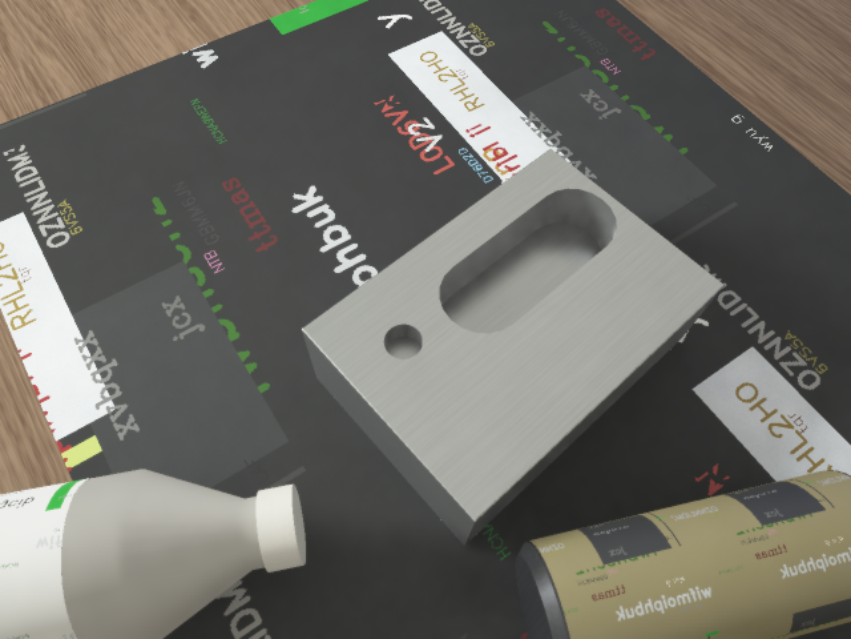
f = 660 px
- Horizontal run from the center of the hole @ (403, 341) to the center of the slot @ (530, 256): 6.9 cm
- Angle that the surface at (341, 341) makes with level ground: 0°
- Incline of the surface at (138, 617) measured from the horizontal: 58°
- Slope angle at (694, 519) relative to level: 44°
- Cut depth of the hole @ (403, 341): 1.1 cm
